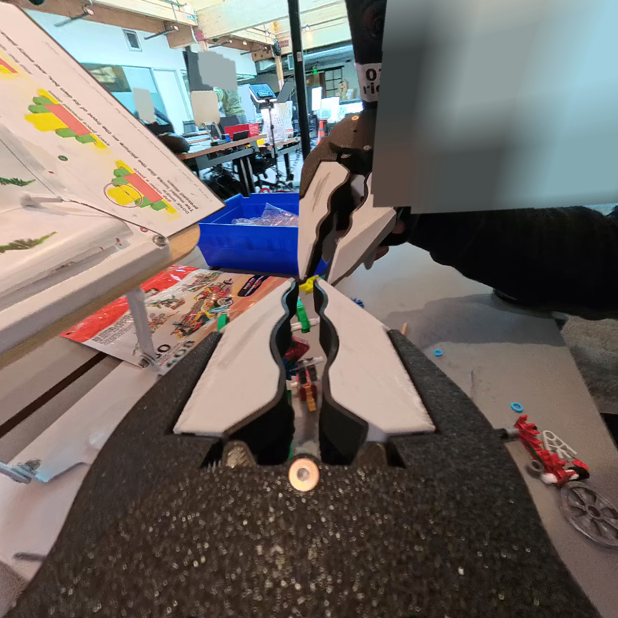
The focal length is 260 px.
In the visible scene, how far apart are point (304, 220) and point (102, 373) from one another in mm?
360

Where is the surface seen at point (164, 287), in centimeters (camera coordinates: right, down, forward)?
(-28.6, -4.2, 51.5)

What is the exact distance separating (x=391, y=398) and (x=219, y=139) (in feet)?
9.35

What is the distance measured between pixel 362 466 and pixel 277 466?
0.060 feet

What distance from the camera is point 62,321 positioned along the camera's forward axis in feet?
0.59

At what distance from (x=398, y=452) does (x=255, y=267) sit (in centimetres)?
50.6

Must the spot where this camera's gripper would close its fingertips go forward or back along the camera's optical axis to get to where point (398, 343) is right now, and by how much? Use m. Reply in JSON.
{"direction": "back", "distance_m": 0.062}

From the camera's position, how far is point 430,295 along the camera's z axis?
0.42m

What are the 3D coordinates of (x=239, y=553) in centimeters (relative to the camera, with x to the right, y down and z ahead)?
(-1.1, 3.9, 4.2)

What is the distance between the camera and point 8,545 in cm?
20.6

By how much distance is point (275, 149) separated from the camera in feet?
9.52

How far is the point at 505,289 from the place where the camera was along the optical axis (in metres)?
0.33

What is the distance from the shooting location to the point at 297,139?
11.084ft

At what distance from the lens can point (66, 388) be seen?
33.7cm

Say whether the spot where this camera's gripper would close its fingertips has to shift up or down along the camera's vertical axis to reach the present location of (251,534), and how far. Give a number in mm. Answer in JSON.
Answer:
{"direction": "down", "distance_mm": 53}

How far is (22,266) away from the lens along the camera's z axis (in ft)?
0.55

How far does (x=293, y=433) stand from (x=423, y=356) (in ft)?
0.70

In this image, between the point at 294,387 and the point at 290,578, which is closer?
the point at 290,578

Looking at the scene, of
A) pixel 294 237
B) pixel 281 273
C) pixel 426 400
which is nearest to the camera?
pixel 426 400

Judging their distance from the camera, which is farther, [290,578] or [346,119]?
[346,119]

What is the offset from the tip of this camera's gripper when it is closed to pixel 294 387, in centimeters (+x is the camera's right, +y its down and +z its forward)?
(-1.6, 10.6, 14.7)

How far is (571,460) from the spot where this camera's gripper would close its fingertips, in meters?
0.27

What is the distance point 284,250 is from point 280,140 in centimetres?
319.5

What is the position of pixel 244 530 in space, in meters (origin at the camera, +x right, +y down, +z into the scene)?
(-0.011, 0.038, 0.044)

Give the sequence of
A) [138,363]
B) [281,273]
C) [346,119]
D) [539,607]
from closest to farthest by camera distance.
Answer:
1. [539,607]
2. [346,119]
3. [138,363]
4. [281,273]

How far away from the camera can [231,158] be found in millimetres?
2364

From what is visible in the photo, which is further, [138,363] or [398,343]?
[138,363]
